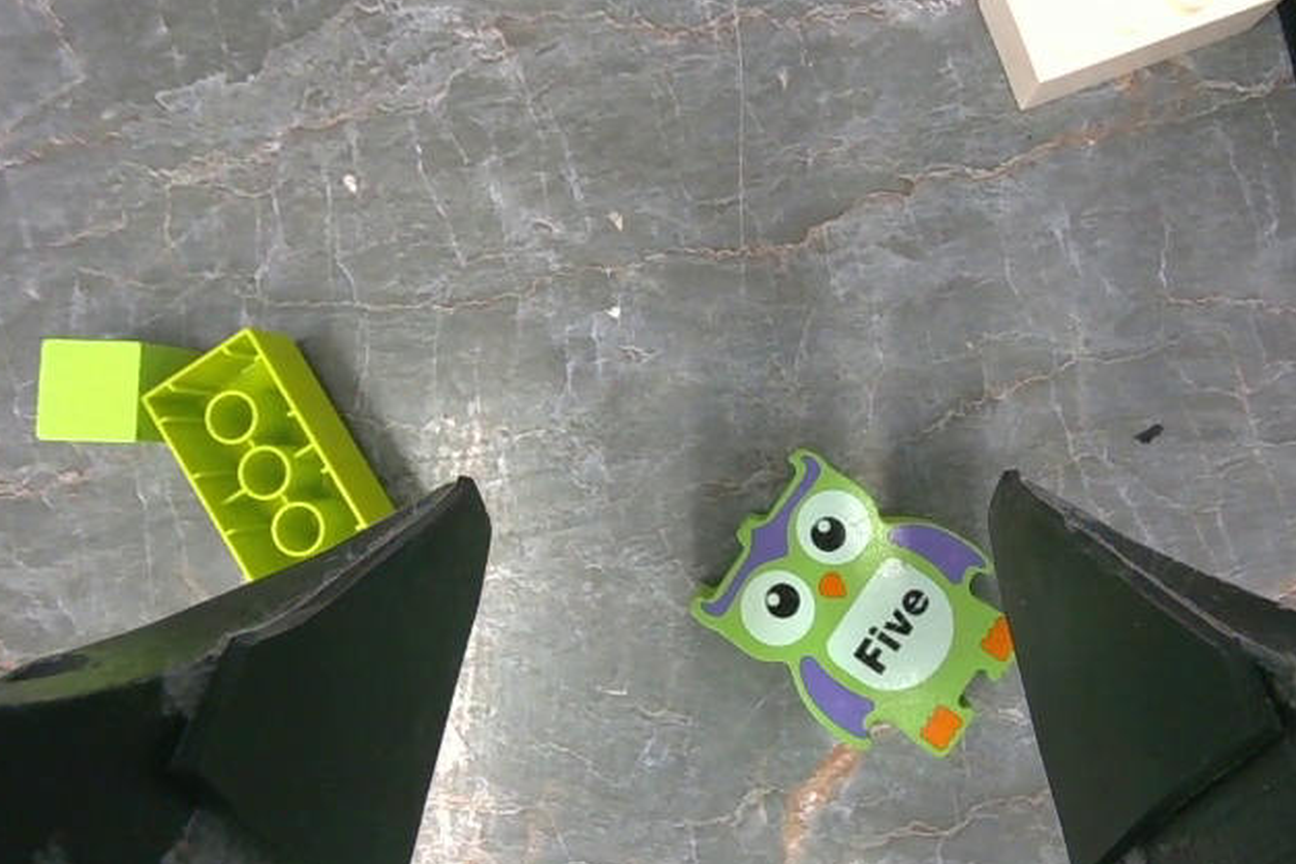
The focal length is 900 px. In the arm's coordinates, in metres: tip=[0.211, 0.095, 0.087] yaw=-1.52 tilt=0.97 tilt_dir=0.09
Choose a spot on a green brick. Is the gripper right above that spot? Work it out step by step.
Green brick: pixel (96, 375)
Spot straight below the gripper: (755, 489)
Offset right in the picture ≈ -0.158 m
Offset up in the picture ≈ 0.027 m
Picture right, in the arm's axes = (cos(yaw), sin(yaw)) = (cos(-1.52), sin(-1.52)) = (0.051, -0.999)
Picture up, in the arm's axes = (-sin(yaw), cos(yaw)) = (0.999, 0.051)
Move = offset right × picture right + offset up × picture up = -0.158 × (0.051, -0.999) + 0.027 × (0.999, 0.051) = (0.019, 0.159) m
Target = tip + move = (0.211, 0.095) + (0.019, 0.159) = (0.230, 0.254) m
Distance to move = √(0.019² + 0.159²) = 0.160 m
Lined up (within 0.02 m)? 0.160 ≥ 0.02, so no
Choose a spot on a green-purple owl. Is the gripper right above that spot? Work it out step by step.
Green-purple owl: pixel (844, 602)
Spot straight below the gripper: (755, 489)
Offset right in the picture ≈ 0.022 m
Offset up in the picture ≈ -0.026 m
Picture right, in the arm's axes = (cos(yaw), sin(yaw)) = (cos(-1.52), sin(-1.52)) = (0.051, -0.999)
Picture up, in the arm's axes = (-sin(yaw), cos(yaw)) = (0.999, 0.051)
Move = offset right × picture right + offset up × picture up = 0.022 × (0.051, -0.999) + (-0.026) × (0.999, 0.051) = (-0.025, -0.023) m
Target = tip + move = (0.211, 0.095) + (-0.025, -0.023) = (0.186, 0.072) m
Distance to move = √((-0.025)² + (-0.023)²) = 0.034 m
Lined up (within 0.02 m)? 0.034 ≥ 0.02, so no
